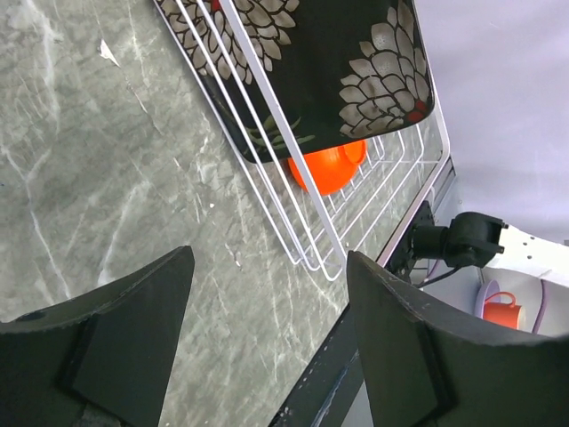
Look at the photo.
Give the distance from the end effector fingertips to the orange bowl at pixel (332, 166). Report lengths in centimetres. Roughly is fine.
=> About 26cm.
